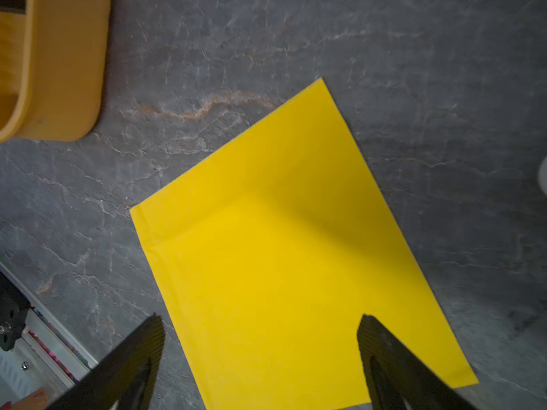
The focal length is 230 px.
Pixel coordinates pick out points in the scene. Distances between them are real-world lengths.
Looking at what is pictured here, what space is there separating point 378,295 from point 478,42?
0.503 ft

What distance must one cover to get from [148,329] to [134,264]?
5.96 inches

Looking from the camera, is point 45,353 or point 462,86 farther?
point 45,353

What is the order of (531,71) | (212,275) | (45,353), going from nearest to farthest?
(531,71) → (212,275) → (45,353)

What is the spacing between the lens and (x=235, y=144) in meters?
0.178

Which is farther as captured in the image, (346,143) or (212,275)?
(212,275)

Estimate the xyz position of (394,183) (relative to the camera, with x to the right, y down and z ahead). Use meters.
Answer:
(0.077, -0.013, 0.153)

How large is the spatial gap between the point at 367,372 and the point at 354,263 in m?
0.079

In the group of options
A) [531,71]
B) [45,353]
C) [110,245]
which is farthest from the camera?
[45,353]

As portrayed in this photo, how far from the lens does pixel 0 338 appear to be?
272 mm

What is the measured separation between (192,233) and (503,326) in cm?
21.3

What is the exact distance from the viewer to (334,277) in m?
0.167

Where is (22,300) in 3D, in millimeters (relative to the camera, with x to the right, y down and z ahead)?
(-307, 109, 266)

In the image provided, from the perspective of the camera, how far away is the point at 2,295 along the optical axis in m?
0.266

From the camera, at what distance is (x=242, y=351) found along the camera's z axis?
191 millimetres

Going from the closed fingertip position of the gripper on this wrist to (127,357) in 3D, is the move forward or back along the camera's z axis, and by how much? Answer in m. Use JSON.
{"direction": "back", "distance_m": 0.019}

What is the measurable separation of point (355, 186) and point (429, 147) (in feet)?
0.155

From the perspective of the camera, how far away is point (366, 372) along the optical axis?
90 mm

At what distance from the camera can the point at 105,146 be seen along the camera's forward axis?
8.53 inches

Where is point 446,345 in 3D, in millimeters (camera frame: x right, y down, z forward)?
(106, 82, 153)

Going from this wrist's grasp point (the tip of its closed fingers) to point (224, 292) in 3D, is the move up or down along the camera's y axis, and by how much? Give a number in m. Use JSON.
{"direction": "down", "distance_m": 0.020}

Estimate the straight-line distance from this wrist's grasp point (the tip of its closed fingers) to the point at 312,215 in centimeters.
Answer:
8.9

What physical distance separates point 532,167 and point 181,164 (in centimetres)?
23.0

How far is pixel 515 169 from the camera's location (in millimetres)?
137

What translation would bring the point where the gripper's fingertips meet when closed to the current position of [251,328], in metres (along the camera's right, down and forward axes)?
(-0.012, 0.045, 0.091)

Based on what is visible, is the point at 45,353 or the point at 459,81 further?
the point at 45,353

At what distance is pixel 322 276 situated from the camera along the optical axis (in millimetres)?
169
